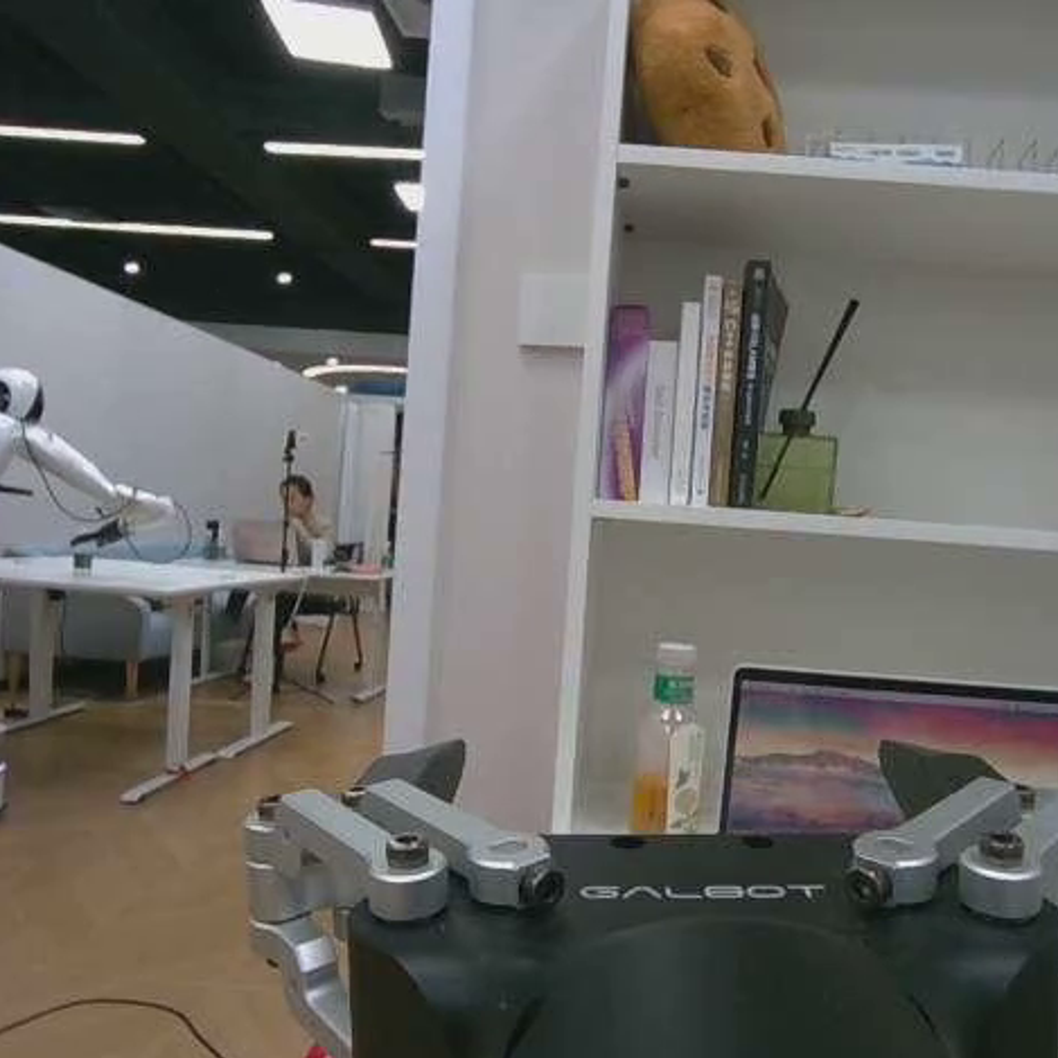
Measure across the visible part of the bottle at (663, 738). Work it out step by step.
Actual size: about 6.0 cm
Edges: (638, 736), (701, 741)
Apparent size = sqrt((701 - 638)^2 + (741 - 736)^2) = 63 px
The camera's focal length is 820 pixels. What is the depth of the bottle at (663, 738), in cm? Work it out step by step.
Distance = focal length * actual size / apparent size = 820 * 6.0 / 63 = 78.1 cm
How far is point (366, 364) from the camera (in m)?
4.988
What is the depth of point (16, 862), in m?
2.126
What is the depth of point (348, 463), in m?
4.883
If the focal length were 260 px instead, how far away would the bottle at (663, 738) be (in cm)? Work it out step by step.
Distance = focal length * actual size / apparent size = 260 * 6.0 / 63 = 24.8 cm
